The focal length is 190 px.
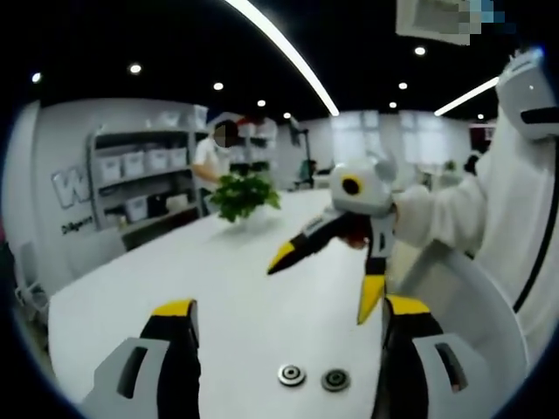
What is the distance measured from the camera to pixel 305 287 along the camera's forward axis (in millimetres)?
464

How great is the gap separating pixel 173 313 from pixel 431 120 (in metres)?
5.81

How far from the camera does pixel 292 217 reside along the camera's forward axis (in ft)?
3.60

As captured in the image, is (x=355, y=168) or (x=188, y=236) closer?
(x=355, y=168)

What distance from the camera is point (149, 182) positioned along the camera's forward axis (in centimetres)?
212.4

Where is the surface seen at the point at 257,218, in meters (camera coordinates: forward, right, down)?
(0.930, -0.146, 0.022)

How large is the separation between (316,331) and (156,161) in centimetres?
226.9

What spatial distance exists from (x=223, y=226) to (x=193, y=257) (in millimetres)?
394

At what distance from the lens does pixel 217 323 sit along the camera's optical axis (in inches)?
13.78

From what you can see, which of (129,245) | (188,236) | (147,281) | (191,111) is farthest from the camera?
(191,111)

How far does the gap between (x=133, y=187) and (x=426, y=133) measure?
250.51 inches

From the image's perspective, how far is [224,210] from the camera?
2.903 ft

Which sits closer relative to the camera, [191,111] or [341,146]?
[191,111]

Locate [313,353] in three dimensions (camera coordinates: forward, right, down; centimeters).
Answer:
(26.4, 4.9, 25.1)

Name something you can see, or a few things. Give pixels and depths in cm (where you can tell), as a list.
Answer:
- person (214, 162)
- potted plant (245, 197): 85.2 cm

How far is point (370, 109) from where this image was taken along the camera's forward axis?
4134 mm

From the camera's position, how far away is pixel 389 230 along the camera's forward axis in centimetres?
19.3

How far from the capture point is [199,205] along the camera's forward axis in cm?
203.9
